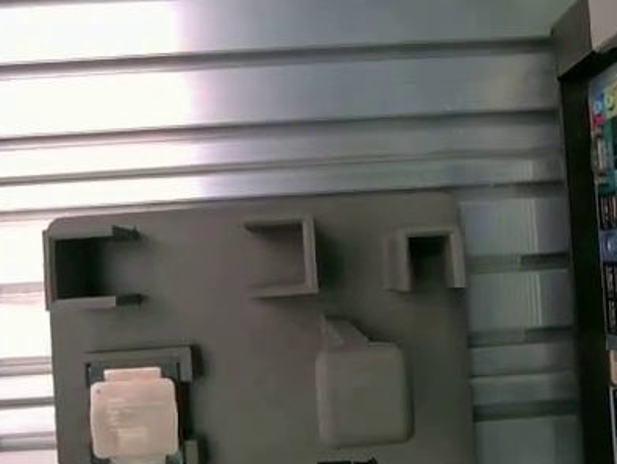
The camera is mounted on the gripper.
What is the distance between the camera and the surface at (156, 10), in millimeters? About 340 mm from the camera.
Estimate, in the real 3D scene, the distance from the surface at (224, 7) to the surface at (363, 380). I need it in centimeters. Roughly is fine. ~24 cm
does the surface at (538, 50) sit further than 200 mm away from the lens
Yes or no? yes
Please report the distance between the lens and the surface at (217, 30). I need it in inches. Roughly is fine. About 13 in from the camera.
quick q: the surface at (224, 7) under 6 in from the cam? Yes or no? no
